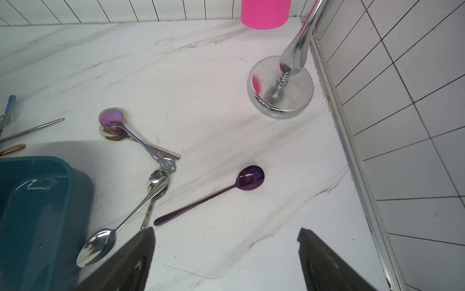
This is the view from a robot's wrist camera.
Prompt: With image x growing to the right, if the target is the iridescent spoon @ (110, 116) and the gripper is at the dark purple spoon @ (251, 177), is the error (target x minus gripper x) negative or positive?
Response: Negative

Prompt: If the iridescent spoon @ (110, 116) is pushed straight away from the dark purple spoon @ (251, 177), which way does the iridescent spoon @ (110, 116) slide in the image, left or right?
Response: Left

